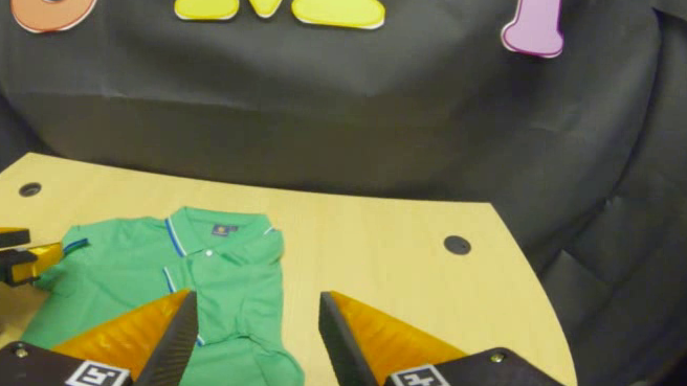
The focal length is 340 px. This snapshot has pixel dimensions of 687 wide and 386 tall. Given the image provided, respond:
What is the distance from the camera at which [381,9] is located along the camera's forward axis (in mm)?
460

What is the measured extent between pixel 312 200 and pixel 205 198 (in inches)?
7.90

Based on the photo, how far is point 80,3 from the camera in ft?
1.238

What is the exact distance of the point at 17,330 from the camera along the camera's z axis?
231 mm

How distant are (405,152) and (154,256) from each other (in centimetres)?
47.6

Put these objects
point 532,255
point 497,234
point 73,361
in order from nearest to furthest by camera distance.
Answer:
point 73,361 < point 497,234 < point 532,255

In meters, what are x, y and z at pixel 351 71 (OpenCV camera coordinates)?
(0.020, -0.223, 0.519)

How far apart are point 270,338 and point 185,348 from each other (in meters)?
0.266

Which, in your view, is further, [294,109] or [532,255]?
[532,255]

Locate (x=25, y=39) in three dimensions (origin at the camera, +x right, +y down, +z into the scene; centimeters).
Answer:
(-64.7, -35.1, 38.4)

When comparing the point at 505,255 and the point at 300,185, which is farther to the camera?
the point at 300,185

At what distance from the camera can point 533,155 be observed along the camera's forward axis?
0.638m

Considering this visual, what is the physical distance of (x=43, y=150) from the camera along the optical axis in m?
0.557

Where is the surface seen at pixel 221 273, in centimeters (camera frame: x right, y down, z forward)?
(-15.9, 12.9, 42.3)

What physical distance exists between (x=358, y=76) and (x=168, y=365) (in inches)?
20.75

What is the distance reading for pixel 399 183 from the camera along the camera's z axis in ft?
2.201

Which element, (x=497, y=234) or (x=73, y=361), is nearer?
(x=73, y=361)

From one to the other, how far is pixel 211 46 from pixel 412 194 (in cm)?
50.4

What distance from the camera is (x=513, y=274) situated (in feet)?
1.702

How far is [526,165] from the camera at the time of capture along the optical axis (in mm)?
654

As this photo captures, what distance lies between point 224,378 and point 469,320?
32.8 centimetres

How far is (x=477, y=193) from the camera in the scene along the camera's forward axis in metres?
0.697

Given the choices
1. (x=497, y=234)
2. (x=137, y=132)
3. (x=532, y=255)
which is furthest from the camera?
(x=532, y=255)
